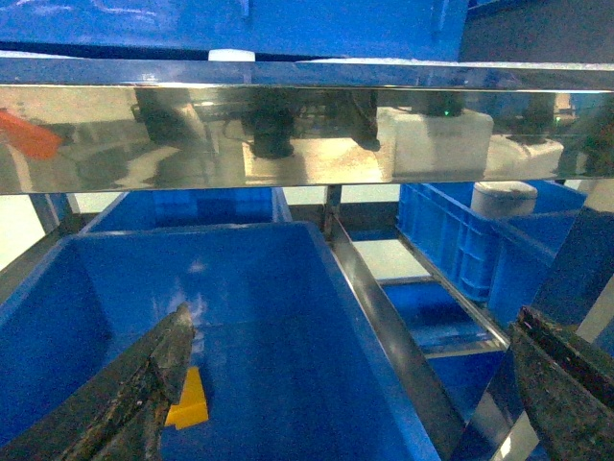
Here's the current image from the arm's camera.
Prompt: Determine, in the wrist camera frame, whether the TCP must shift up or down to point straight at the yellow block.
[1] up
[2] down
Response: 2

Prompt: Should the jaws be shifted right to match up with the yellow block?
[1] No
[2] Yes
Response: 1

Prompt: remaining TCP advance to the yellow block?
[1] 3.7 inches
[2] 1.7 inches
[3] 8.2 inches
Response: 3

